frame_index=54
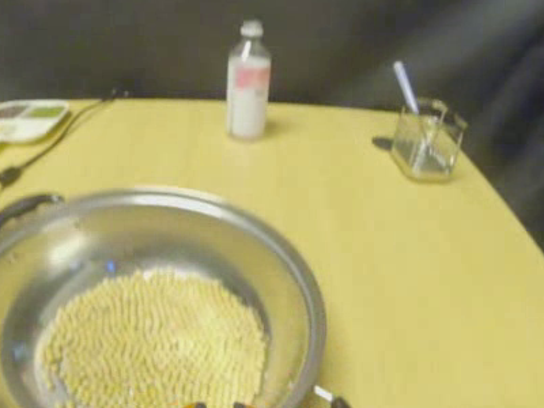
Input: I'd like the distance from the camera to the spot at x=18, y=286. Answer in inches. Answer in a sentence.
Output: That's 11.9 inches.
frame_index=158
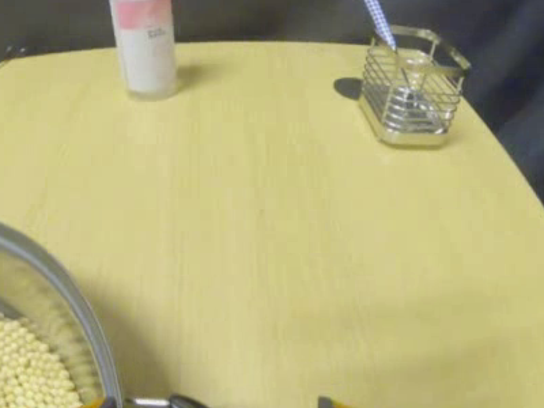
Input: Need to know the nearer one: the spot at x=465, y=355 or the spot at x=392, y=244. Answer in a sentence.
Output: It's the spot at x=465, y=355.
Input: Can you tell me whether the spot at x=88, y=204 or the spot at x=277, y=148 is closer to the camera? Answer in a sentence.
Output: The spot at x=88, y=204 sits closer.
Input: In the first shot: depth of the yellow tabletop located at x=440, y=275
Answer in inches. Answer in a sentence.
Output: I'd say 17.2 inches.
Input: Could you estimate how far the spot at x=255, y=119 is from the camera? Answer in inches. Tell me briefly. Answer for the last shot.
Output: Maybe 17.2 inches.
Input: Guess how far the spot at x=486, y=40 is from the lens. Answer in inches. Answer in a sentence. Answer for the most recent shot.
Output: The depth is 22.7 inches.
